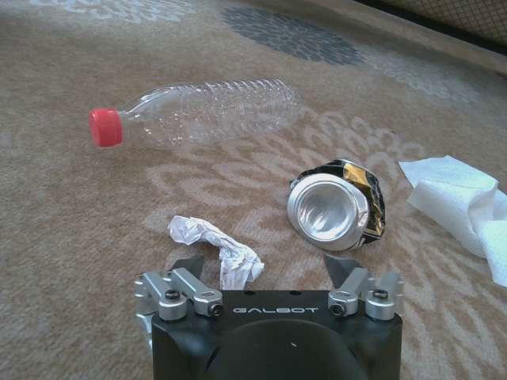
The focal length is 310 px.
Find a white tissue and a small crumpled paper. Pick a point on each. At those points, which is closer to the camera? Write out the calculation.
White tissue: pixel (459, 206), depth ~ 31.3 cm
Small crumpled paper: pixel (210, 237), depth ~ 23.0 cm
Compare the depths: 23.0 < 31.3
Closer: small crumpled paper
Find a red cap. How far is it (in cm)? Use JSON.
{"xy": [106, 127], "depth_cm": 25.4}
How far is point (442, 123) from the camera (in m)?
0.573
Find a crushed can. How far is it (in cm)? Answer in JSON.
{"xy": [333, 210], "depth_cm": 24.7}
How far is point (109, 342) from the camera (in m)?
0.172
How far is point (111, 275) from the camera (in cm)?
20.1
